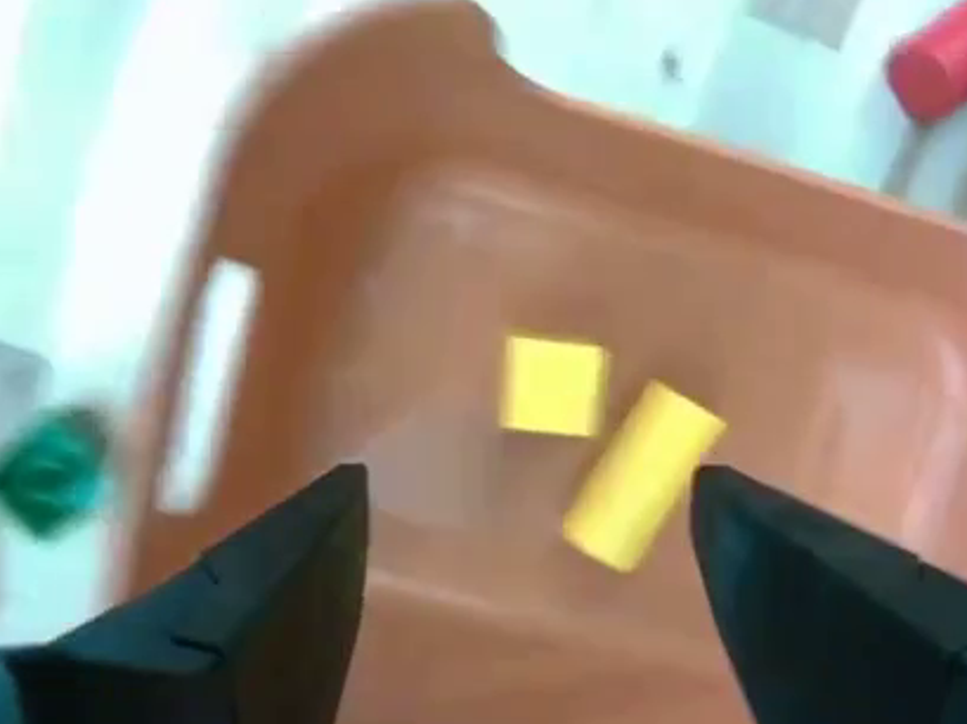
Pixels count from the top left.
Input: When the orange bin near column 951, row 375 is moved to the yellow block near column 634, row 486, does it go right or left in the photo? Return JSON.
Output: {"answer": "left"}
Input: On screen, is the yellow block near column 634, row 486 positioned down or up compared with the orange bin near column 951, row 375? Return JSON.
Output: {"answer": "down"}
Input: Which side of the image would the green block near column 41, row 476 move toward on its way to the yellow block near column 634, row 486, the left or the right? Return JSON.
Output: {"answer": "right"}
